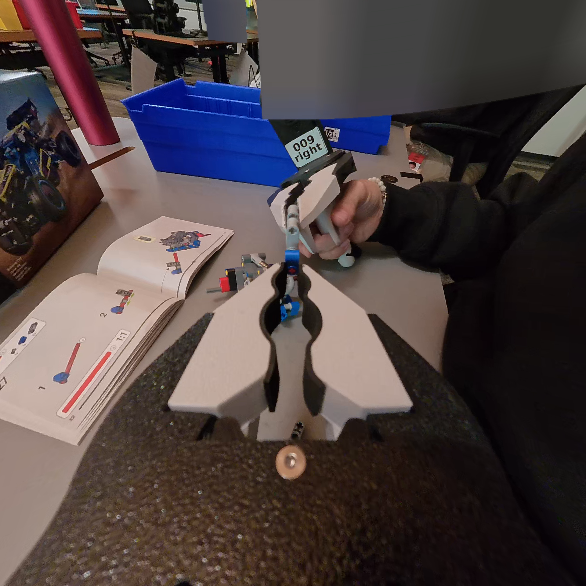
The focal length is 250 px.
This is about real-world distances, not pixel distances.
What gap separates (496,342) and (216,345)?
0.215 m

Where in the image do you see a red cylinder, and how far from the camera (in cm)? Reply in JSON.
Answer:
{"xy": [70, 73], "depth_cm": 41.8}

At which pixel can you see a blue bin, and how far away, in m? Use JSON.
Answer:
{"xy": [206, 139], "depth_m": 0.387}

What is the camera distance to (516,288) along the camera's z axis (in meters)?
0.197

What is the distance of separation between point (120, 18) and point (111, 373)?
5533 mm

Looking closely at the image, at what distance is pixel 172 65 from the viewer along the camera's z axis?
2.543 metres

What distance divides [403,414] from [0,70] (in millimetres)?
460

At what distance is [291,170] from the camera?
411 mm

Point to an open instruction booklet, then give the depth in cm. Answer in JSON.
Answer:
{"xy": [127, 301], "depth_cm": 23.0}

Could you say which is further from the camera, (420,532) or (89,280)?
(89,280)

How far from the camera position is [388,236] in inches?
12.20

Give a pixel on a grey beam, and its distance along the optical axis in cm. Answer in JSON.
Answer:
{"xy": [291, 222], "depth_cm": 15.6}

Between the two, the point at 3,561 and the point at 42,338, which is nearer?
the point at 3,561

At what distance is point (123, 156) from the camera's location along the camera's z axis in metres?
0.474

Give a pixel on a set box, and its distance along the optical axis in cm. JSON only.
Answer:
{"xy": [31, 177], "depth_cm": 25.5}

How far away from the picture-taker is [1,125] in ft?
0.742

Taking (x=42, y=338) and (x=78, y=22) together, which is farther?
(x=78, y=22)

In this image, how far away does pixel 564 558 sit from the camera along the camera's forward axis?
0.406 feet

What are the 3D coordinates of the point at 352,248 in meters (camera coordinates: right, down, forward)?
(0.073, -0.054, 0.301)

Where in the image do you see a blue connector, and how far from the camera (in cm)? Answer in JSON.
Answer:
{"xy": [291, 258], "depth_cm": 13.8}

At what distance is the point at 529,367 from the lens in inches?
6.33

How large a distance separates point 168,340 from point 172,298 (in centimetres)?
4.4

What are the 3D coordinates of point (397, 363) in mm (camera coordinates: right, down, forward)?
(33, 22, 76)
